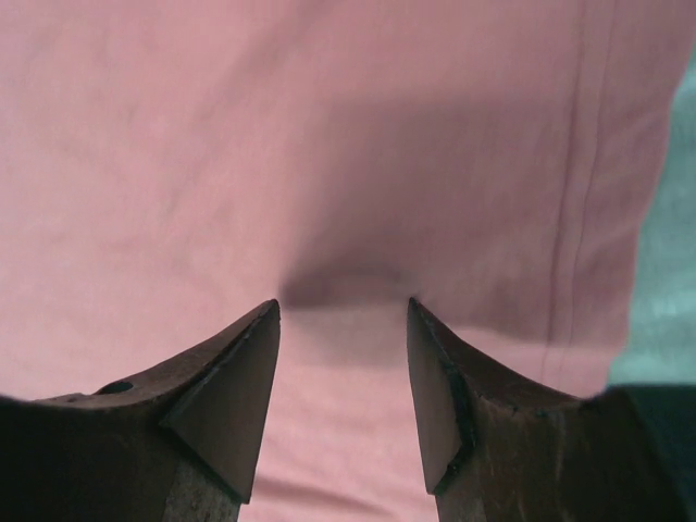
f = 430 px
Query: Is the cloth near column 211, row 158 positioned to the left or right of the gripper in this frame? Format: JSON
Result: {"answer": "left"}
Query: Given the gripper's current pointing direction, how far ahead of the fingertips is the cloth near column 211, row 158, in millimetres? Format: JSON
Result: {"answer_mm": 26}
